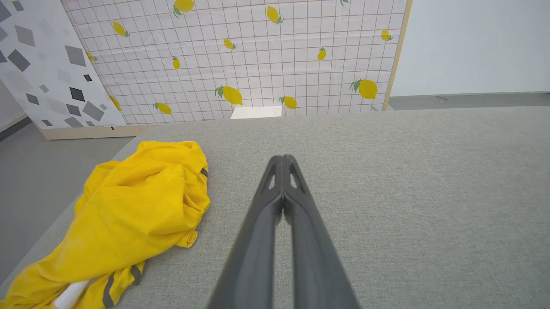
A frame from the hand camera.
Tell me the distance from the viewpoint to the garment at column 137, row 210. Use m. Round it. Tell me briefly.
Depth: 0.19 m.

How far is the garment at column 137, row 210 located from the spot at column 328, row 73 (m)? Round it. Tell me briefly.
0.84 m or so.

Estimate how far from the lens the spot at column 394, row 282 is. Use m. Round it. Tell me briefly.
Somewhere near 0.18 m.

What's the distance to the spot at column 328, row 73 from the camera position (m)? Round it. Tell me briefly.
I'd say 0.86 m.

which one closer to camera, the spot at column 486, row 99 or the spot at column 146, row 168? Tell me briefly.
I'd say the spot at column 146, row 168.

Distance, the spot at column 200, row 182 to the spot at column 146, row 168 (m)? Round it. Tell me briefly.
Around 0.06 m.

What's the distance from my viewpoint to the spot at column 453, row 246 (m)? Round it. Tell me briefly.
0.20 m.

